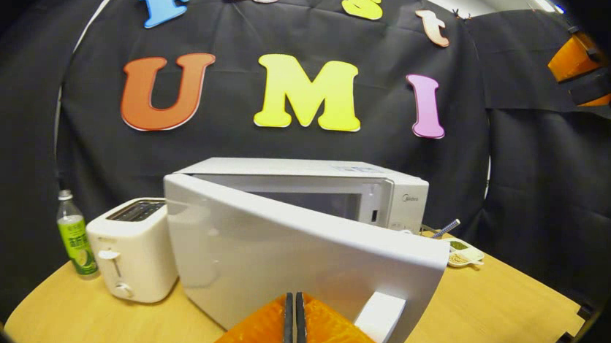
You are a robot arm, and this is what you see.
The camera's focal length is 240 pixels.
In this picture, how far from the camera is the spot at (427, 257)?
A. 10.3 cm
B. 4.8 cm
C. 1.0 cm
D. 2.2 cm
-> A
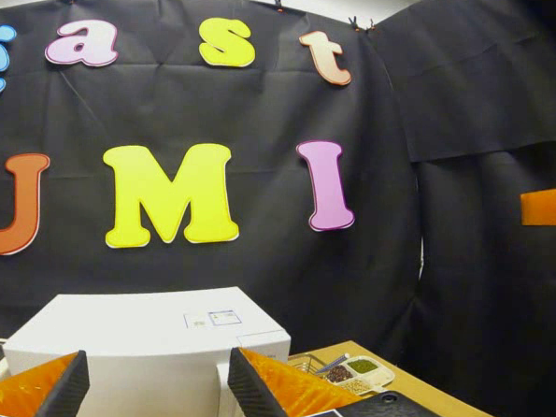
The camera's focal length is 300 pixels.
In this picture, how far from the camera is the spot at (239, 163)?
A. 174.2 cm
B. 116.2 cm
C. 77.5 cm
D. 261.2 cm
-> C
